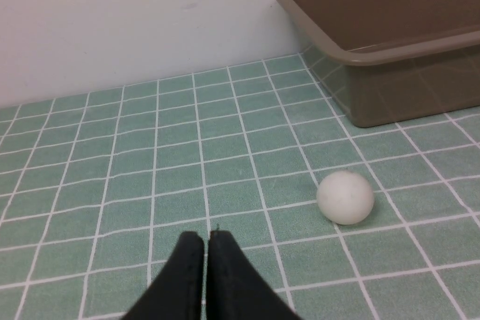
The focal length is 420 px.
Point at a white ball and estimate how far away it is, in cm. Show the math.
Location: (345, 190)
Opposite edges: (345, 170), (345, 224)
Span in pixels = 224 - 170 = 54 px
Real span ≈ 4.0 cm
Depth = focal length * real span / span in pixels = 420 * 4.0 / 54 = 31.1 cm
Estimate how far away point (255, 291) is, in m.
0.083
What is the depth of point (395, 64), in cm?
34.9
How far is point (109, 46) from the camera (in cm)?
52.9
